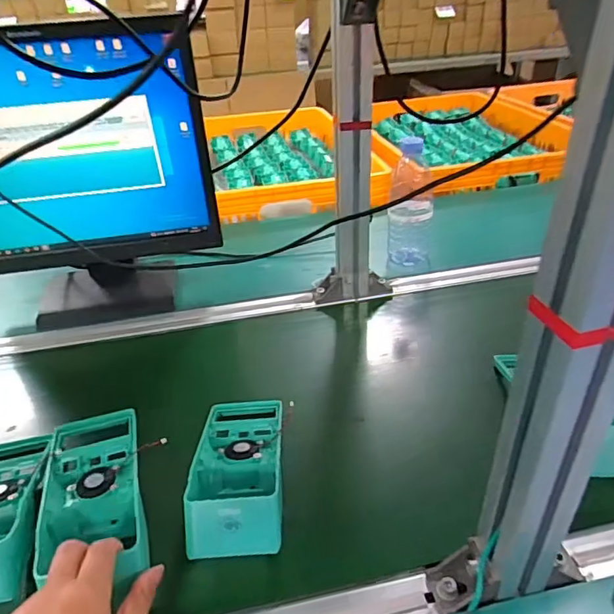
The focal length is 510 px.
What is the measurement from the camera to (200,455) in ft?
1.613

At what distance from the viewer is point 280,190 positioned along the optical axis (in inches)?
40.66

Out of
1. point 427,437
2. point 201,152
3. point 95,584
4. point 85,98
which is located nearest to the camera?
point 95,584

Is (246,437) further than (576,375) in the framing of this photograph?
Yes

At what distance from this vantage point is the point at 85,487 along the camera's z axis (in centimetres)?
46.6

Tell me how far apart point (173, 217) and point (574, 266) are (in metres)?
0.615

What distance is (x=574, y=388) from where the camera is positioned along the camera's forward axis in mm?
265

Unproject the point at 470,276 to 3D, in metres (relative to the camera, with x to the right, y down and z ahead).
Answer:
(0.231, -0.043, 0.719)

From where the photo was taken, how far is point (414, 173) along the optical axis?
0.760 metres

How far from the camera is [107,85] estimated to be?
627 millimetres

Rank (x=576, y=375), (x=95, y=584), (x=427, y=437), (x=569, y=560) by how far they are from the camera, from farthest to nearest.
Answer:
(x=427, y=437) > (x=569, y=560) > (x=95, y=584) > (x=576, y=375)

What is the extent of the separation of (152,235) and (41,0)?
311 mm

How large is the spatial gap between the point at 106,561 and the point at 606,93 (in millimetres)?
415

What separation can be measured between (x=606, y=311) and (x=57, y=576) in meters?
0.384

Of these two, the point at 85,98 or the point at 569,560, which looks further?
the point at 85,98

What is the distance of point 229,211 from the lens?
1.032 metres

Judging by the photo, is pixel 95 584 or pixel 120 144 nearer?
pixel 95 584

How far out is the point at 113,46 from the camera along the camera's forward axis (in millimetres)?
610

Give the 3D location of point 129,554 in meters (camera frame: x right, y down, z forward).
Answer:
(-0.138, 0.192, 0.394)

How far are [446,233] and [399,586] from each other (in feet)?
2.449

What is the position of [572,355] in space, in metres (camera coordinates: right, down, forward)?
(0.131, 0.024, 0.251)

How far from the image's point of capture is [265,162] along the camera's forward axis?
4.584ft

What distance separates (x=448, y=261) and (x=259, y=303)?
17.47 inches
